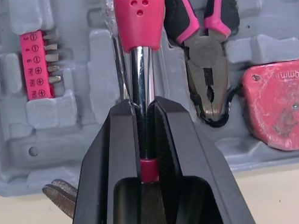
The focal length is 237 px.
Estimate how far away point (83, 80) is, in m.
0.168
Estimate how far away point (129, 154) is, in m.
0.062
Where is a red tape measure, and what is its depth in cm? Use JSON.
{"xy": [281, 107], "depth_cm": 15.3}
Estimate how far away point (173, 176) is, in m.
0.061
